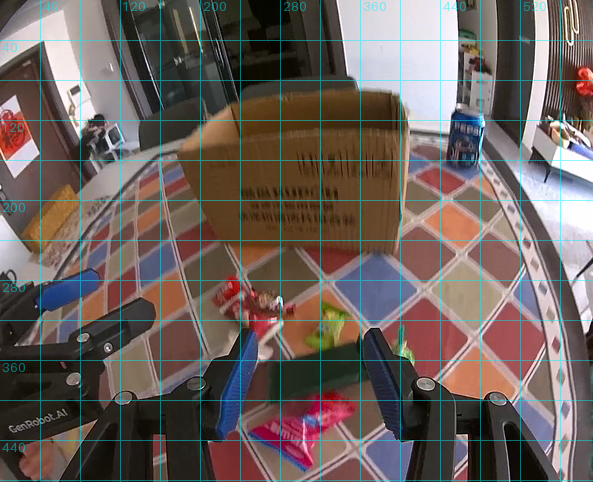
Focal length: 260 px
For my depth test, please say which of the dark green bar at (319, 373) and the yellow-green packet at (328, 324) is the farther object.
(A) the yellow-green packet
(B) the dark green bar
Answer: A
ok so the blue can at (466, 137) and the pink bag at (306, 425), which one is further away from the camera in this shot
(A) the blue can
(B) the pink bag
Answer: A
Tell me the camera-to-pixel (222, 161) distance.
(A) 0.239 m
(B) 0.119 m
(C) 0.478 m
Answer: A
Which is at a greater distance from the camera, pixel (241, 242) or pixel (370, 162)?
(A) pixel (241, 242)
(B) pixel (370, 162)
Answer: A
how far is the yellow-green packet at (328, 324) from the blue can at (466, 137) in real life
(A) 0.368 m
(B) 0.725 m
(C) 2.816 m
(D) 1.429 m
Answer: A
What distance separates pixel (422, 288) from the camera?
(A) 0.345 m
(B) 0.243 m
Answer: B
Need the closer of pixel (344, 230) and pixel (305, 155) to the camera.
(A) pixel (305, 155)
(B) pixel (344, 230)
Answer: A
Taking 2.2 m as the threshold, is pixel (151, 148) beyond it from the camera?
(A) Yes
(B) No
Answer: B
